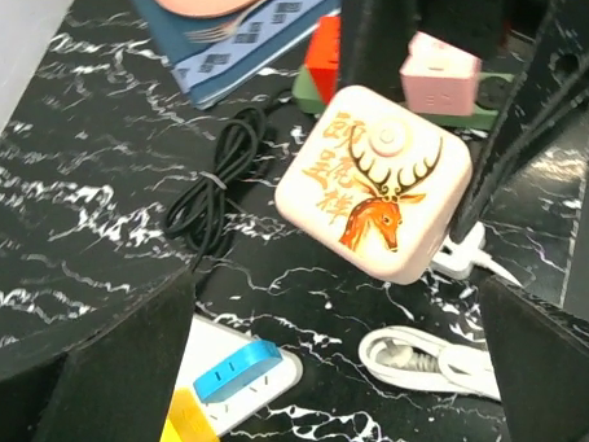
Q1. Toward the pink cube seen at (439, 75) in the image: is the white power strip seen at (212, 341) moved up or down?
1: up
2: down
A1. 1

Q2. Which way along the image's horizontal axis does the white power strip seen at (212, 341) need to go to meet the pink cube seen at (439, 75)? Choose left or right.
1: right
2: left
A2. 1

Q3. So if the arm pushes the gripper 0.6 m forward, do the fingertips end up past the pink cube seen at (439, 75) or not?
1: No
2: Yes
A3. 2

